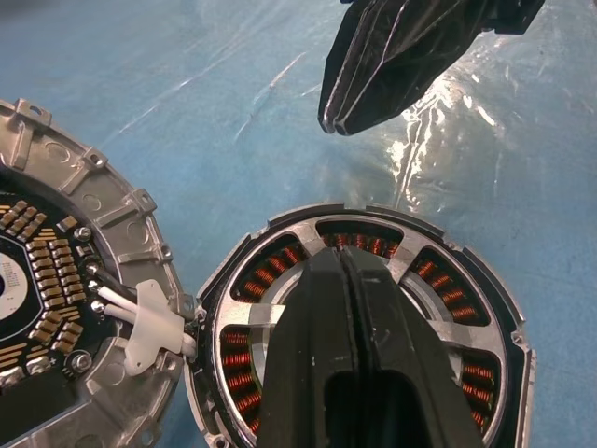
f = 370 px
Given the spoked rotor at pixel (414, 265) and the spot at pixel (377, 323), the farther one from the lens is the spoked rotor at pixel (414, 265).
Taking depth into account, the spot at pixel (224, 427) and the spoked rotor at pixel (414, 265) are 0.077 m apart.
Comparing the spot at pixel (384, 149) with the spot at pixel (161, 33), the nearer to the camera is the spot at pixel (384, 149).
